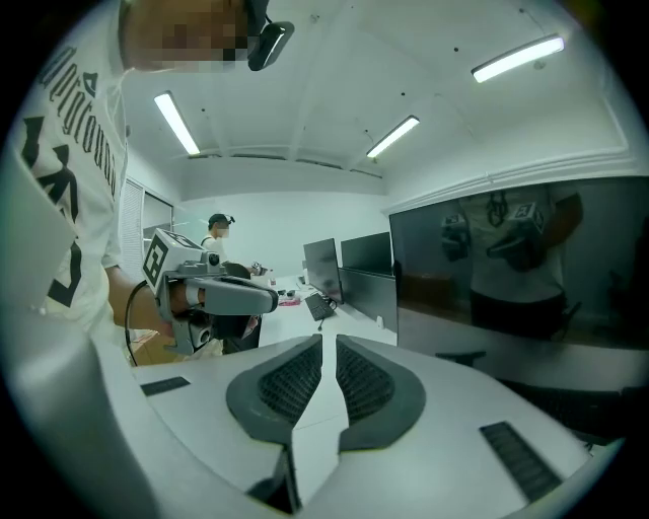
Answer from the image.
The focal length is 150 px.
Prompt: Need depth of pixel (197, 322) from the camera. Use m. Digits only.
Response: 0.16

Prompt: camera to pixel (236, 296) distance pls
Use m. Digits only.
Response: 0.15

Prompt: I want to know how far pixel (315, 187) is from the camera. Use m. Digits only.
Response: 3.44

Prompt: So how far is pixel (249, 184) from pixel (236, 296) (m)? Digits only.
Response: 3.59

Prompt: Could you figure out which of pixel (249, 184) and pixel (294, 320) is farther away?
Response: pixel (249, 184)

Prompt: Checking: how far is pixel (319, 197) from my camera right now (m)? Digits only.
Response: 3.46

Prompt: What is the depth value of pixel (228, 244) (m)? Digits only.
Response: 2.71

